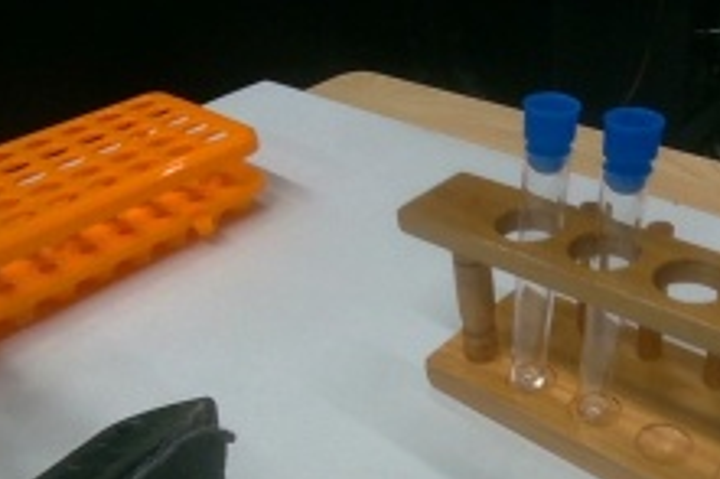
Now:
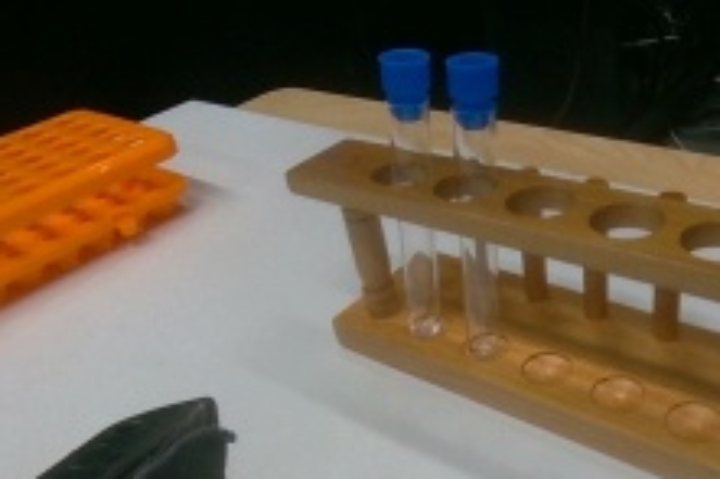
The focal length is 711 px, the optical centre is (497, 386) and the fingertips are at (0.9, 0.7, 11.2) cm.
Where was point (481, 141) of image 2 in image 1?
[630, 205]
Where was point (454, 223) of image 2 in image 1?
[592, 294]
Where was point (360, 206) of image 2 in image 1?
[479, 258]
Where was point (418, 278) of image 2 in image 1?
[528, 323]
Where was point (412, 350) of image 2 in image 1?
[512, 404]
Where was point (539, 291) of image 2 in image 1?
[652, 348]
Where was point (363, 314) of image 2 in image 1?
[458, 356]
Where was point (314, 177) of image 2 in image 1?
[427, 218]
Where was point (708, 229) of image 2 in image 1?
out of view
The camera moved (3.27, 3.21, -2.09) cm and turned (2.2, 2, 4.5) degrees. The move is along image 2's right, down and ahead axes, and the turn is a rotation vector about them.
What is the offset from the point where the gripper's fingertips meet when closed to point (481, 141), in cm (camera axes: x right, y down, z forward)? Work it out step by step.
In image 1: (630, 205)
Lens distortion: small
Without the rotation = (630, 205) rotated by (-2.2, -2, -4.5) degrees = (590, 226)
Shift in x = 590 - 481 = 109 px
Pixels from centre = 590 - 497 = 93 px
Depth = (focal length · move right - pixels from centre · move ahead) / shift = (711 · 3.27 - 93 · (-2.09)) / 109 = (2324.97 - (-194.37)) / 109 = 2519.34 / 109 = 23.1 cm
Right of the camera = (x - centre x) · depth / focal length = (481 - 497) · 23.1 / 711 = -0.5 cm
Down from the camera = (y - centre y) · depth / focal length = (141 - 386) · 23.1 / 711 = -8.0 cm
From the fingertips = (right, down, depth) - fingertips = (-0.5, -8.0, 23.1) - (0.9, 0.7, 11.2) = (-1.4, -8.7, 11.9) cm
Would closing now pinch that exact spot? no
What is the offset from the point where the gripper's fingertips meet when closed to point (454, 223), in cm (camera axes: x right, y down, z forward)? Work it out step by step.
In image 1: (592, 294)
Lens distortion: small
Without the rotation = (592, 294) rotated by (-2.2, -2, -4.5) degrees = (560, 316)
Shift in x = 560 - 454 = 106 px
Pixels from centre = 560 - 497 = 63 px
Depth = (focal length · move right - pixels from centre · move ahead) / shift = (711 · 3.27 - 63 · (-2.09)) / 106 = (2324.97 - (-131.67)) / 106 = 2456.64 / 106 = 23.2 cm
Right of the camera = (x - centre x) · depth / focal length = (454 - 497) · 23.2 / 711 = -1.4 cm
Down from the camera = (y - centre y) · depth / focal length = (223 - 386) · 23.2 / 711 = -5.3 cm
From the fingertips = (right, down, depth) - fingertips = (-1.4, -5.3, 23.2) - (0.9, 0.7, 11.2) = (-2.3, -6.0, 12.0) cm
Would closing now pinch that exact spot? no
